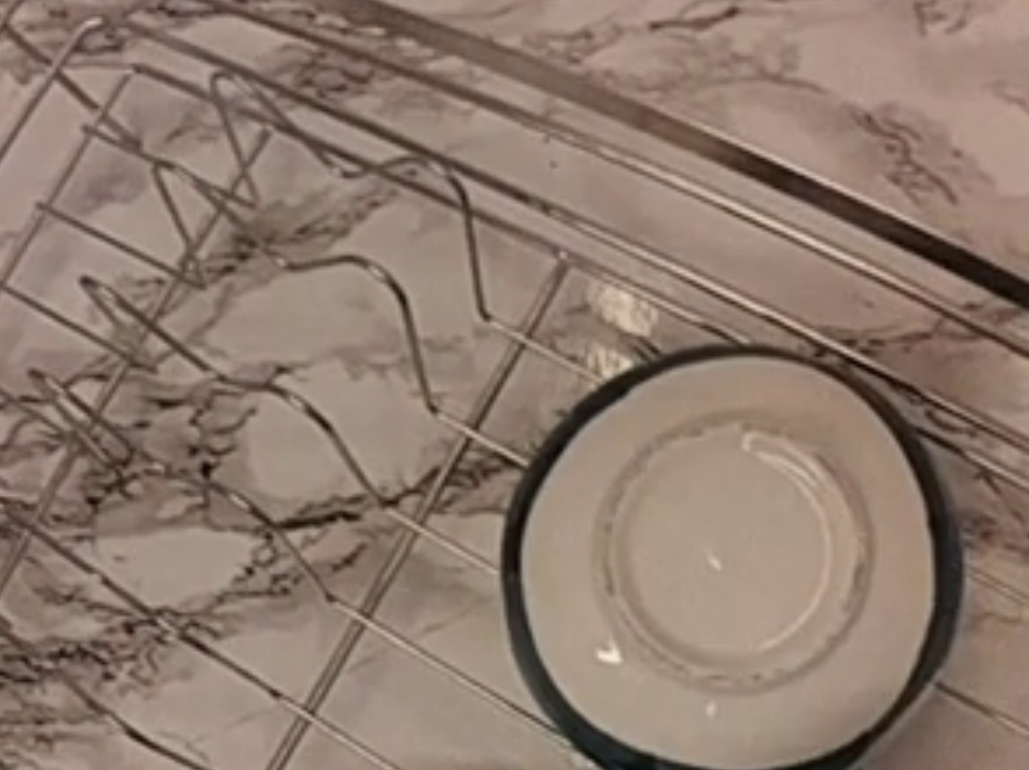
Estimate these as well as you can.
Q1. Sweeping your eyes across from the left edge, would the dark-rimmed bowl at (733, 575) be seen before or after the midpoint?
A1. after

Q2. Suppose a sheet of paper hides the photo's left half. Would most of the dark-rimmed bowl at (733, 575) be hidden?
A2. no

